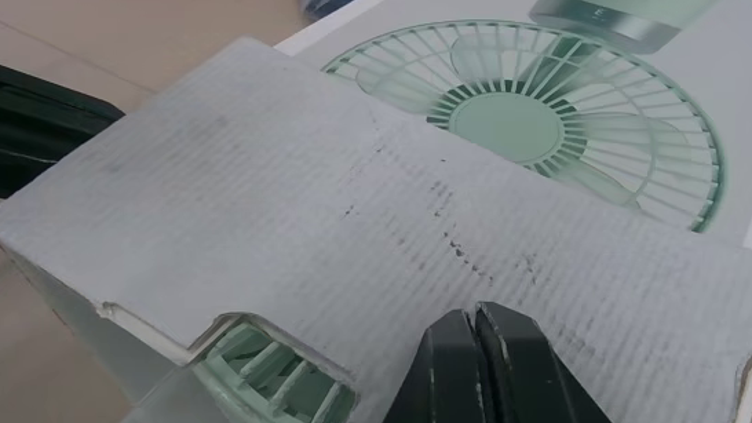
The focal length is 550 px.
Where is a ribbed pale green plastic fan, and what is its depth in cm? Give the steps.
Location: (562, 104)
Edge pixels: (399, 30), (721, 177)
Apparent size = sqrt((721 - 399)^2 + (177 - 30)^2) = 354 px
Real size ≈ 10.6 cm
Depth = focal length * real size / apparent size = 550 * 10.6 / 354 = 16.5 cm
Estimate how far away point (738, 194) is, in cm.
13.0
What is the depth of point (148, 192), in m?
0.12
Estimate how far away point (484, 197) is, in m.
0.13
